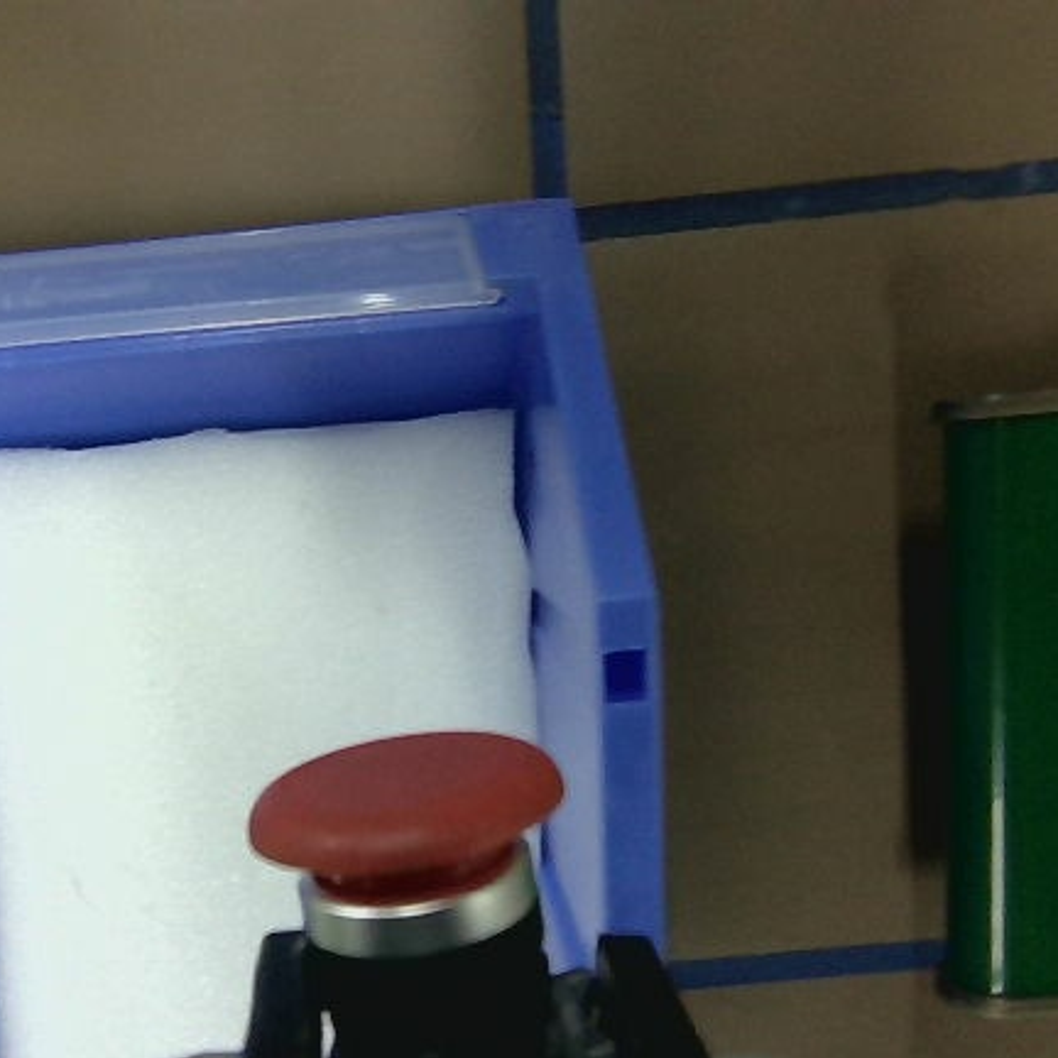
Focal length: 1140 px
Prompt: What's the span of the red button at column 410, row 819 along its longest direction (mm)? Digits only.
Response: 42

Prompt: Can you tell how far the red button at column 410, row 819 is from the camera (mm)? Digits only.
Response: 142

